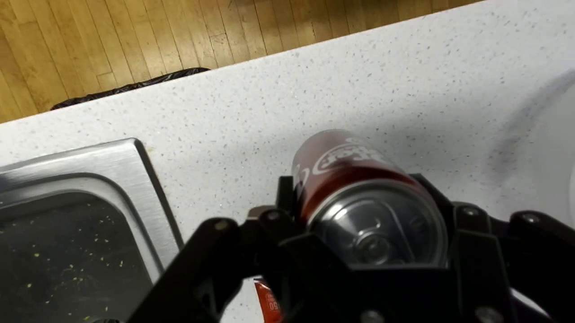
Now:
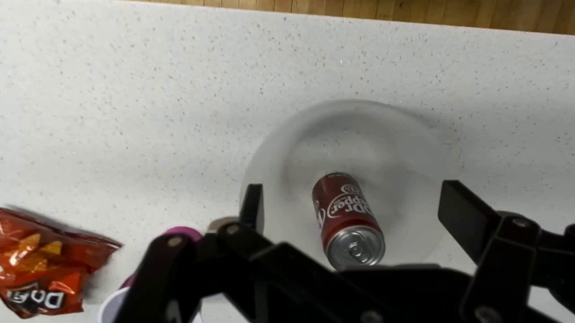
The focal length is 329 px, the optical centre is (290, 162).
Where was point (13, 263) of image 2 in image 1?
out of view
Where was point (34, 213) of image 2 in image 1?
hidden
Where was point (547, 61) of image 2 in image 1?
out of view
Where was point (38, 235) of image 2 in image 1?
hidden
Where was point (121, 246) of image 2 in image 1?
hidden
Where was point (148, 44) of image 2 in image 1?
[380, 76]
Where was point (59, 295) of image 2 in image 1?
out of view
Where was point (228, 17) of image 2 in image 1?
[458, 25]
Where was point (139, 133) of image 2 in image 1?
hidden
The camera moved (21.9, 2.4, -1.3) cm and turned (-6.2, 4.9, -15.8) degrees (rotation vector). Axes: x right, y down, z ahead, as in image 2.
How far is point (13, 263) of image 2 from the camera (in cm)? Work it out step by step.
In image 1: out of view, so can't triangulate
Depth ~ 33.1 cm
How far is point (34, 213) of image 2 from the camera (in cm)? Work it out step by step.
In image 1: hidden, so can't triangulate
Depth ~ 38.0 cm
